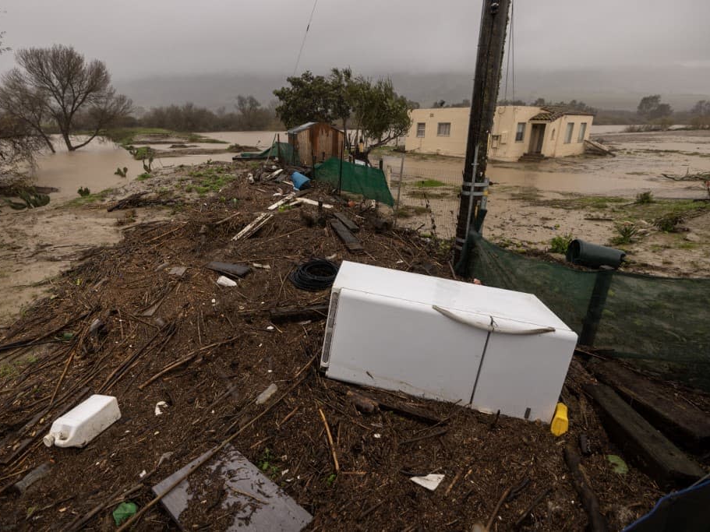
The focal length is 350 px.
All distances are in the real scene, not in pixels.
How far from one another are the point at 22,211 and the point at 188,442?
1384 centimetres

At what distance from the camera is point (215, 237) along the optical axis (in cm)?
711

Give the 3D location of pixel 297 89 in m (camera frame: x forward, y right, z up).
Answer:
(25.17, -4.19, 12.62)

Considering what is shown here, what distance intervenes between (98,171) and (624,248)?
2617 centimetres

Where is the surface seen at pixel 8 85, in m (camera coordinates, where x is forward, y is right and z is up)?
(28.31, -29.15, 15.22)

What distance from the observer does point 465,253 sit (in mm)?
5461

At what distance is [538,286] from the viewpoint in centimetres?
420

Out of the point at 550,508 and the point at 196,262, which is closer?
the point at 550,508

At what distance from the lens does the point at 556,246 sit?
830 centimetres

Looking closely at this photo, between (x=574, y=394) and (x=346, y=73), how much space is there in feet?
62.2

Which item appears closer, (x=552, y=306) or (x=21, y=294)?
(x=552, y=306)

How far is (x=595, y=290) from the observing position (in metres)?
3.68

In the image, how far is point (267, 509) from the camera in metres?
2.19

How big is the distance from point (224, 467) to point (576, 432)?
8.73ft

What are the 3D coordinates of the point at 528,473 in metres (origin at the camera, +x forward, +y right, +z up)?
(2.49, 1.18, -1.43)

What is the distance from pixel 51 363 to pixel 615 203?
665 inches

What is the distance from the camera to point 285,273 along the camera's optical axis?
5.52m

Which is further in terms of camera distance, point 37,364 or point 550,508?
point 37,364

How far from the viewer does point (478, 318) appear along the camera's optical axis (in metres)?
2.70

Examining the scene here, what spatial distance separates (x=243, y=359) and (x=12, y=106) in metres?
31.4

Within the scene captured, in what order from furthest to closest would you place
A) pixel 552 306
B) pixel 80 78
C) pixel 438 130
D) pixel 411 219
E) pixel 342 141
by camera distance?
pixel 80 78, pixel 438 130, pixel 342 141, pixel 411 219, pixel 552 306

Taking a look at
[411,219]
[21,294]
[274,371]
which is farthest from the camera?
[411,219]

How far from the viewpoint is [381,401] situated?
116 inches
